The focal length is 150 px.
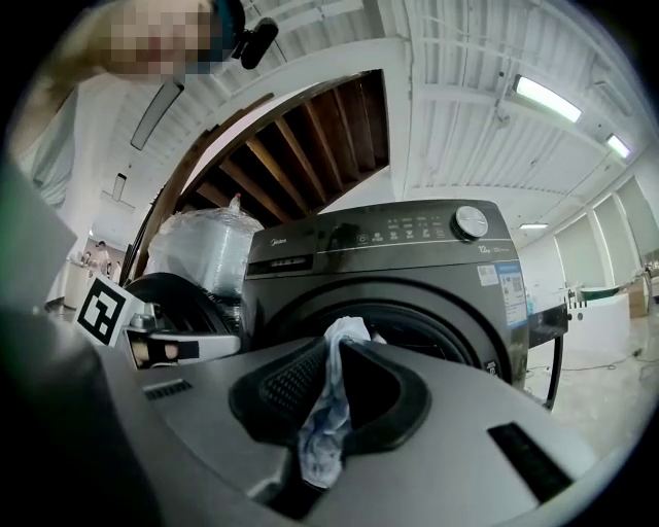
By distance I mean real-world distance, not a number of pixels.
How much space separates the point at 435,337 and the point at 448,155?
264.3 centimetres

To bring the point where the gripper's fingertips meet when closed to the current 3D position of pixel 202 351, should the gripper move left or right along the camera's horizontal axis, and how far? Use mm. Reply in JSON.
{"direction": "left", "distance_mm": 135}

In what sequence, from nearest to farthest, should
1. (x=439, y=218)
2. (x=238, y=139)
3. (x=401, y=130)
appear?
1. (x=439, y=218)
2. (x=238, y=139)
3. (x=401, y=130)

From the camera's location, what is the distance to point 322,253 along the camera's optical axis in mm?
283

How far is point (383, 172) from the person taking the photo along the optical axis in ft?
6.353

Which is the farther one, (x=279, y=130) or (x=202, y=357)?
(x=279, y=130)

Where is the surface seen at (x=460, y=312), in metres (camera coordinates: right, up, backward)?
(0.193, -0.075, -0.194)

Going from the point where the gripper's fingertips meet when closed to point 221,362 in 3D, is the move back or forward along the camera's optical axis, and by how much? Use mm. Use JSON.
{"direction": "back", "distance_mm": 52}

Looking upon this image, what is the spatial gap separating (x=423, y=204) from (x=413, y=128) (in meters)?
1.742

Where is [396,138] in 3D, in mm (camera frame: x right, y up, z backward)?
(688, 1366, -1371)

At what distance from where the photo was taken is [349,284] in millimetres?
257

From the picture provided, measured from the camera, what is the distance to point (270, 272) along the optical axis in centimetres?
31.9

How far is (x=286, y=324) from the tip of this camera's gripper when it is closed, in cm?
19.8

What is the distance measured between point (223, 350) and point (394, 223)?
0.310m

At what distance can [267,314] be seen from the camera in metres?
0.290

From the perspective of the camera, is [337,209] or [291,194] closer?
[291,194]

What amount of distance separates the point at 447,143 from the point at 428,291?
245.6cm

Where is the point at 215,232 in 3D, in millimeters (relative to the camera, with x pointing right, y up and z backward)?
(-495, 130, -556)

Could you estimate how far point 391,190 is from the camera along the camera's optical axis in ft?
6.151

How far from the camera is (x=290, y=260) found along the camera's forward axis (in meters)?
0.306

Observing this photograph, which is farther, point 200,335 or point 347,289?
point 347,289

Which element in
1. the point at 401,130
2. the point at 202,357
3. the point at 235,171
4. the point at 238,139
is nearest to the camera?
the point at 202,357

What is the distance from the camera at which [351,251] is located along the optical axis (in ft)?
0.874

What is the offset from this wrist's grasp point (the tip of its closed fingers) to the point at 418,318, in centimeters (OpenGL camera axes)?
(13.8, -3.3, -11.1)

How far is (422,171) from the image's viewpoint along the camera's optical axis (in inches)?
79.35

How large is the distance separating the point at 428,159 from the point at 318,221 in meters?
2.457

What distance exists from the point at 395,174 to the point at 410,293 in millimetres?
2207
